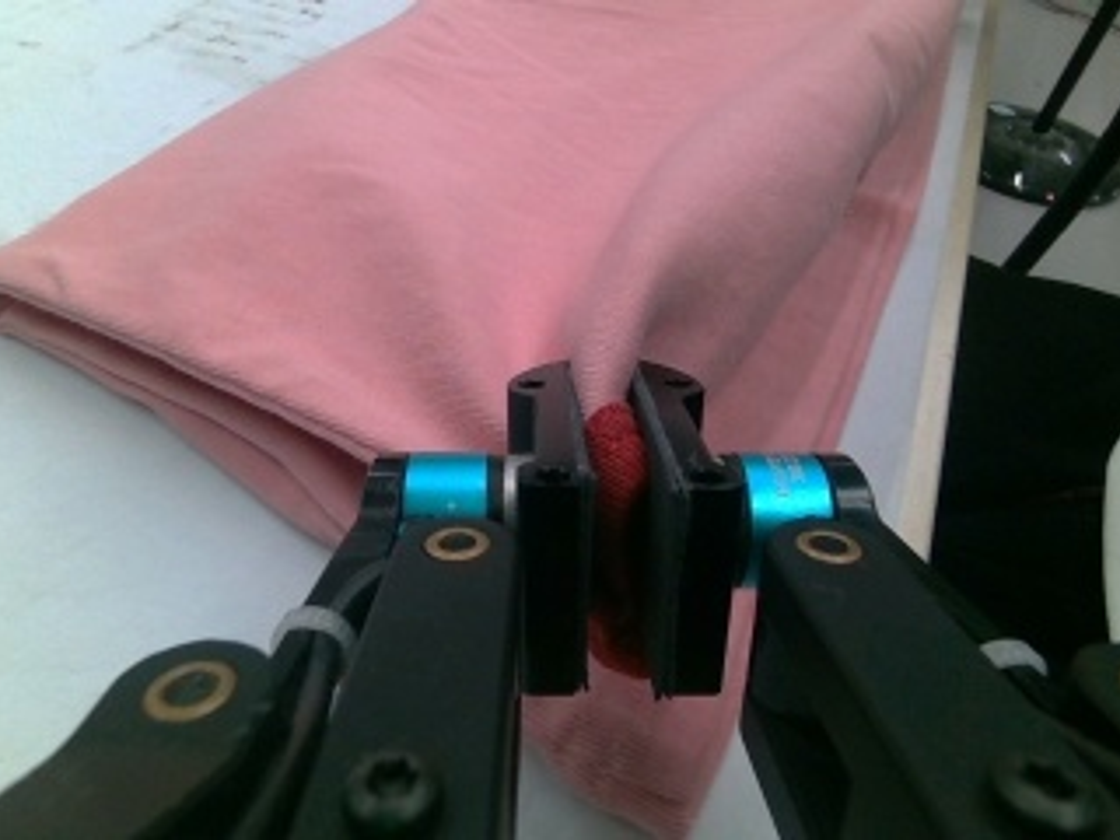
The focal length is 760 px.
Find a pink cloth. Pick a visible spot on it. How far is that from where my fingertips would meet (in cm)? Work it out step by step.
Where the fingertips would meet: at (597, 470), depth ≈ 11.4 cm
Pink cloth: at (600, 183), depth ≈ 20.8 cm
Ahead = object depth - fingertip depth = 20.8 - 11.4 = 9.4 cm
Right of the fingertips ≈ 0.9 cm
Down from the fingertips ≈ -7.2 cm
Straight-line distance = √(ahead² + right² + down²) = √(9.4² + 0.9² + (-7.2)²) = 11.9 cm
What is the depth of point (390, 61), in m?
0.247
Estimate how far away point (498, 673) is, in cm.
5.6
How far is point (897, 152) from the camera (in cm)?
23.6
